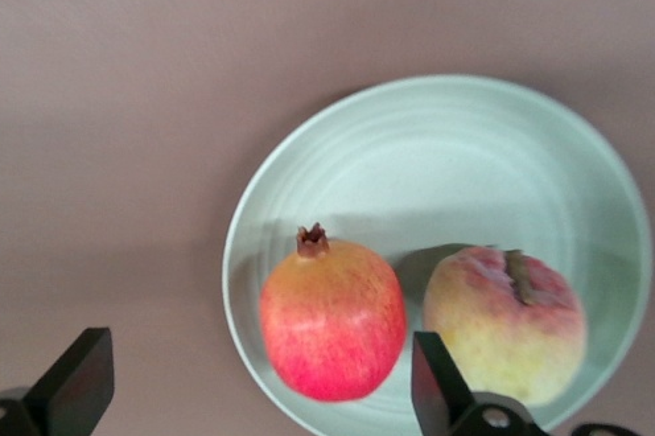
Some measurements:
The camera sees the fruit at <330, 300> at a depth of 0.232 m.
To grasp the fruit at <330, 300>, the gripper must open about 0.072 m.
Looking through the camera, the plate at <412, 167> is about 0.289 m away.
